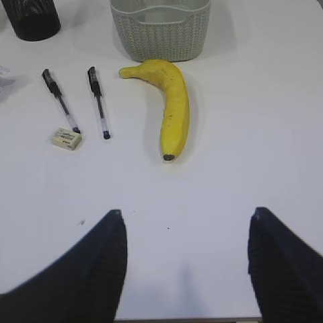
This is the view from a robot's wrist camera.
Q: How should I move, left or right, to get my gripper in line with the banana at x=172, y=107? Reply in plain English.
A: Left, as far as I can tell.
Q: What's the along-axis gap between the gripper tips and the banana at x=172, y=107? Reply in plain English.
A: Approximately 30.9 cm.
